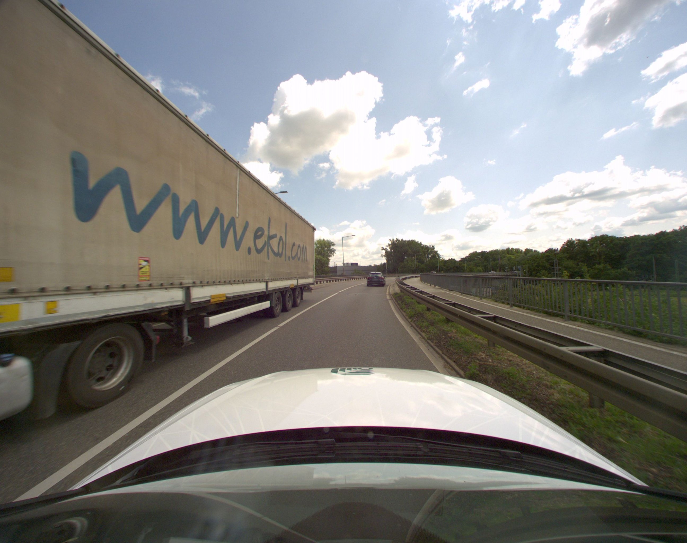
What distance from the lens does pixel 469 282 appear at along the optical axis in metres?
12.1

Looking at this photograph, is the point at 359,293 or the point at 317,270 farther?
the point at 359,293

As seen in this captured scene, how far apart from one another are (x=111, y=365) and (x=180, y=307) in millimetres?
1225

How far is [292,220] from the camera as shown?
10.3 metres

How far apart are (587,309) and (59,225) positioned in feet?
28.8

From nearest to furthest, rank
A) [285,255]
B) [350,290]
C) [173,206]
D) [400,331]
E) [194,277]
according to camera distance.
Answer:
[173,206], [194,277], [400,331], [285,255], [350,290]

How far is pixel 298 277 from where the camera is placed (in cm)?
1095

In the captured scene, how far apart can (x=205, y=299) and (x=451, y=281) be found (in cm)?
1365

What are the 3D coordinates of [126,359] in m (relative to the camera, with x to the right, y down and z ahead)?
(-2.70, 1.07, 3.12)

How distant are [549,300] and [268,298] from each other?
807 cm

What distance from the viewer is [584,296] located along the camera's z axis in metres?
6.83

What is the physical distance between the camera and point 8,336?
2143 millimetres

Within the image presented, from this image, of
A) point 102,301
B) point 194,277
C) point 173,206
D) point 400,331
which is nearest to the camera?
point 102,301

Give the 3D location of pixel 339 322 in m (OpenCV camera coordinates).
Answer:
(-0.28, 1.60, 7.90)

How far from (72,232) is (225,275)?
2.83m

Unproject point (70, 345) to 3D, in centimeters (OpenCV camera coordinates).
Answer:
(-297, 80, 275)

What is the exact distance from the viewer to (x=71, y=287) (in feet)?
8.45

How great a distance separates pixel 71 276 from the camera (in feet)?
8.48

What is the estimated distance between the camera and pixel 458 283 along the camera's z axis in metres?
13.7

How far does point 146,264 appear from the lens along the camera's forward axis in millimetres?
3467

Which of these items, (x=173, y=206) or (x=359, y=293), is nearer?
(x=173, y=206)

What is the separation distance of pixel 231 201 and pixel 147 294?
2.88 metres
